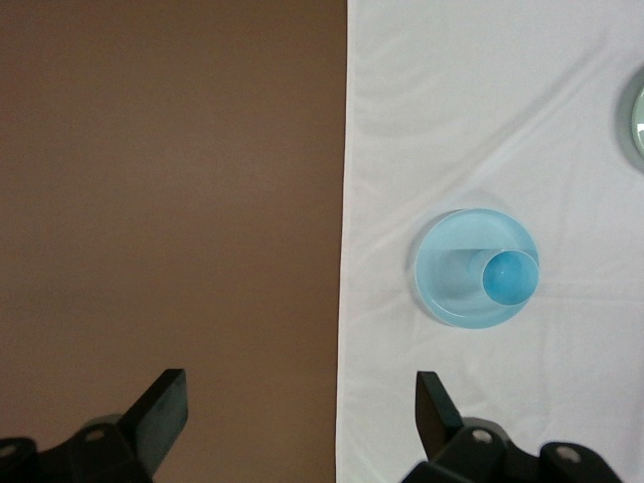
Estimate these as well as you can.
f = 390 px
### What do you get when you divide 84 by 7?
Dividing 84 by 7 gives 12.

### I'd like the distance from the camera to the point near (511, 276). Measure in cm. Number only.
54.6

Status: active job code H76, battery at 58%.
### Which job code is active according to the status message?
H76

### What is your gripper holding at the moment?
Nothing

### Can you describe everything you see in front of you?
A brown surface fills the left side, and a white, slightly creased cloth covers the right. A clear blue cup sits on a round light blue plate on the cloth, and a pale green rounded object is cut off at the right edge. Two dark gripper fingers reach in from the bottom.

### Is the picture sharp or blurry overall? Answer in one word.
Sharp

